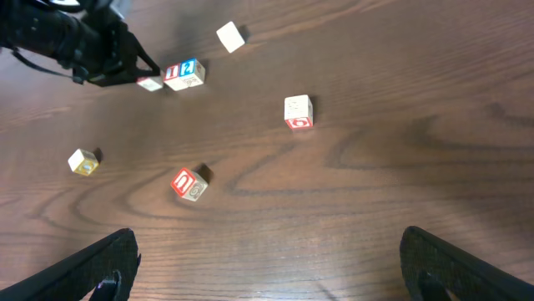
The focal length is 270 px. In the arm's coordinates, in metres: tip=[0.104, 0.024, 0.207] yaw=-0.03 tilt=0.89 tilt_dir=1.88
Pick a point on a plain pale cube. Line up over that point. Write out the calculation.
Plain pale cube: pixel (230, 38)
Going straight down, the gripper lands at: (344, 257)
Offset right in the picture ~ -0.141 m
Offset up in the picture ~ 0.323 m
Picture right, in the arm's axes = (cos(yaw), sin(yaw)) = (cos(-0.03), sin(-0.03)) = (1.000, -0.030)
Picture up, in the arm's axes = (-sin(yaw), cos(yaw)) = (0.030, 1.000)
Move = offset right * picture right + offset up * picture up = -0.141 * (1.000, -0.030) + 0.323 * (0.030, 1.000) = (-0.131, 0.327) m
Target = tip + move = (0.104, 0.024) + (-0.131, 0.327) = (-0.027, 0.351) m
Length of the move = sqrt((-0.131)**2 + 0.327**2) = 0.352 m
Lined up before moving (within 0.02 m)? 0.352 >= 0.02, so no
